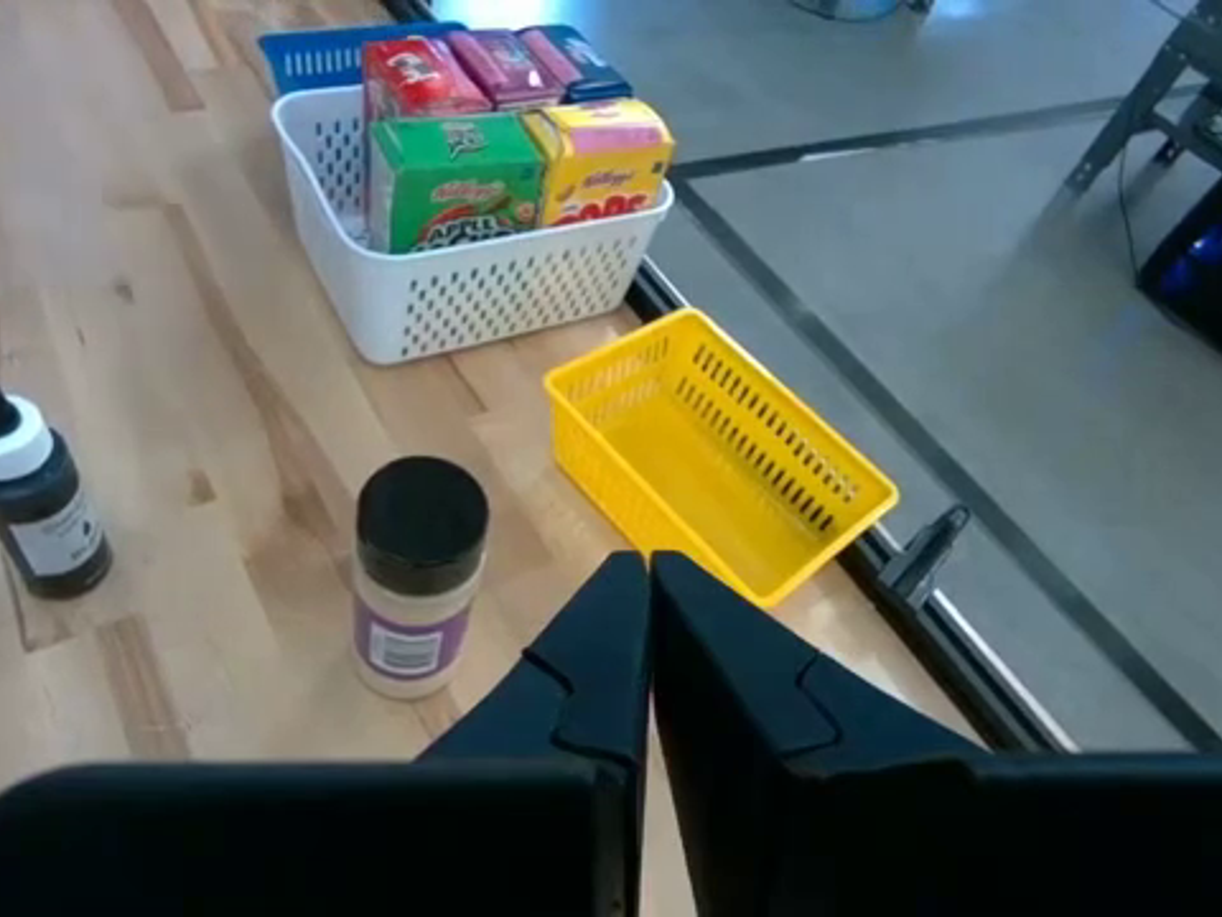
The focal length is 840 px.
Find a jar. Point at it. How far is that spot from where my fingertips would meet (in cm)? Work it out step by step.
Where the fingertips would meet: pixel (665, 599), depth ~ 10.9 cm
Jar: pixel (423, 508), depth ~ 28.0 cm
Forward = object depth - fingertip depth = 28.0 - 10.9 = 17.1 cm
Right of the fingertips ~ -6.4 cm
Down from the fingertips ~ -0.1 cm
Straight-line distance = sqrt(forward**2 + right**2 + down**2) = sqrt(17.1**2 + (-6.4)**2 + (-0.1)**2) = 18.3 cm
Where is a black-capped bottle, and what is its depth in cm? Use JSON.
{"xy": [16, 467], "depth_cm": 28.0}
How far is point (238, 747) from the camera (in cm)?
32.3
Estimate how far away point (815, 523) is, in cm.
43.8
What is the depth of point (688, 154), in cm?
229.1
